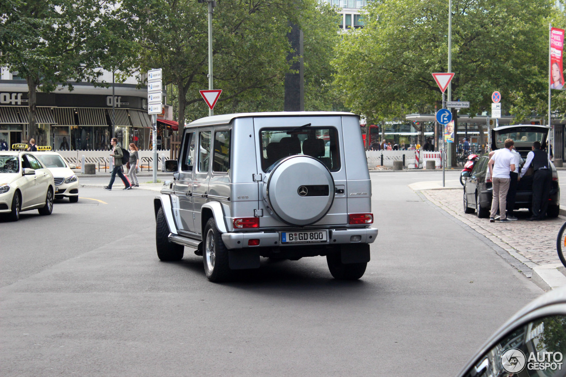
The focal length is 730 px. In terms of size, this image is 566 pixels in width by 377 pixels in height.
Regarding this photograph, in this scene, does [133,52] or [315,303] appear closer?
[315,303]

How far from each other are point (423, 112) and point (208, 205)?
60.3m

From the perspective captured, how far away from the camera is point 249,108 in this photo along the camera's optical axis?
6412 centimetres

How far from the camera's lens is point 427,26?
43.6 metres

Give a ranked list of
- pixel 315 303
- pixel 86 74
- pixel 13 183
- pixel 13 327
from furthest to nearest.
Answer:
pixel 86 74 → pixel 13 183 → pixel 315 303 → pixel 13 327

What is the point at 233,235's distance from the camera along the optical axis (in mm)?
7496

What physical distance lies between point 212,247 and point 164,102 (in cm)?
5047

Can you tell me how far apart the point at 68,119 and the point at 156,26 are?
12.6 m

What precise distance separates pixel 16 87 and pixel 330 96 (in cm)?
2780

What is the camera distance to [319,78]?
61562 millimetres

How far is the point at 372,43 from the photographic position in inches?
1794

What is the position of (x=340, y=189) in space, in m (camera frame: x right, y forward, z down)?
(0.63, 7.99, 0.01)

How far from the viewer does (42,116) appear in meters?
46.4

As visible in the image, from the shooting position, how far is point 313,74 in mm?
59031

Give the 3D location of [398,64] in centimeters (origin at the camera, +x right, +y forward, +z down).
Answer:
(706, 4434, -759)

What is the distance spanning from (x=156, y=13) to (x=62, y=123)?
1292cm

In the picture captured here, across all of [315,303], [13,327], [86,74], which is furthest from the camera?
[86,74]

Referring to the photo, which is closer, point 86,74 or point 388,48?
point 86,74

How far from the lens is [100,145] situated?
48562 millimetres

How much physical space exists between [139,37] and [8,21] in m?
16.3

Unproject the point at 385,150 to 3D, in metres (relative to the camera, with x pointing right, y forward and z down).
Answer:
(6.88, 48.84, -2.53)

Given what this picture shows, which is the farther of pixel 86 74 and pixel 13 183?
pixel 86 74

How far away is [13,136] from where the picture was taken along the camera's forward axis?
46625mm
